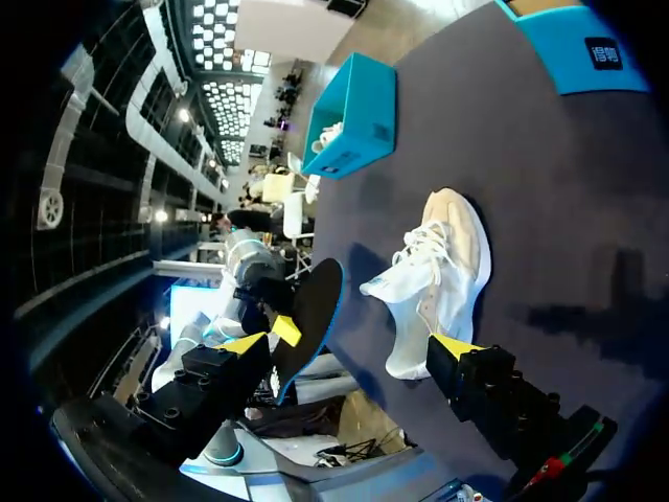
The shoe @ x=439, y=283 is how far from pixel x=174, y=257? -> 847.8 centimetres
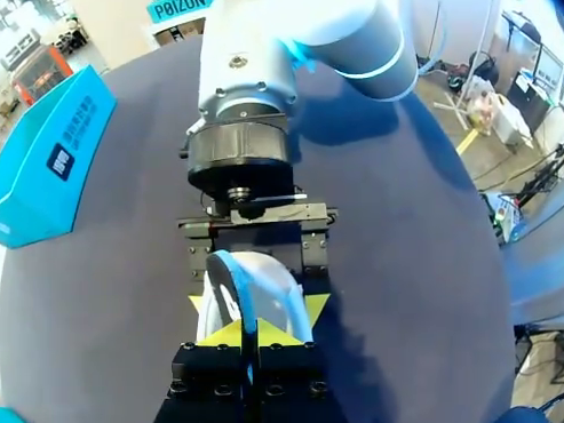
Pixel x=422, y=390 is how far from pixel x=344, y=204? -> 23.5 centimetres
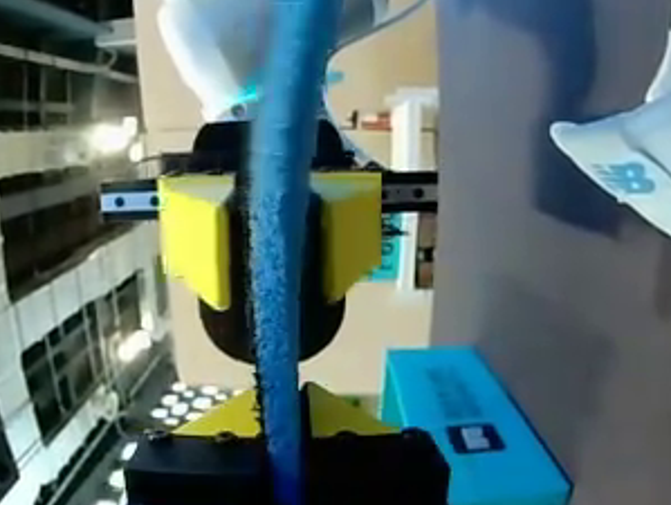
Pixel x=223, y=239 is how far from pixel x=66, y=138? -> 667.0 centimetres
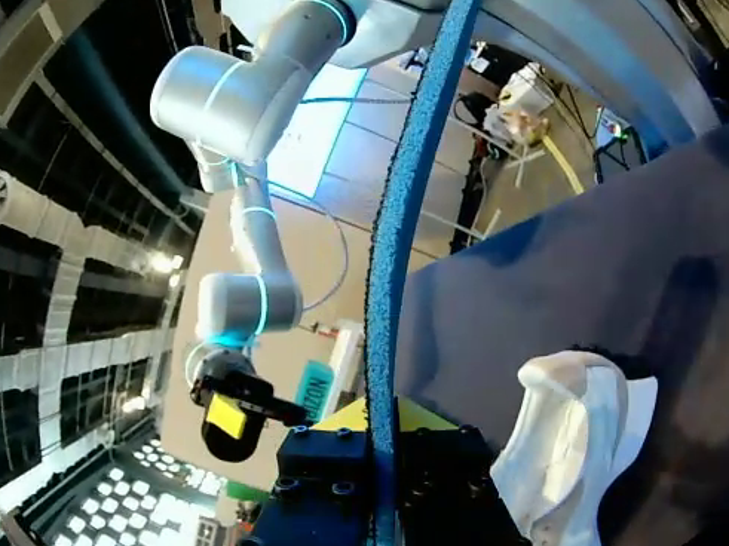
Pixel x=171, y=195 is how far from the insole @ x=391, y=255? -> 676.1 centimetres
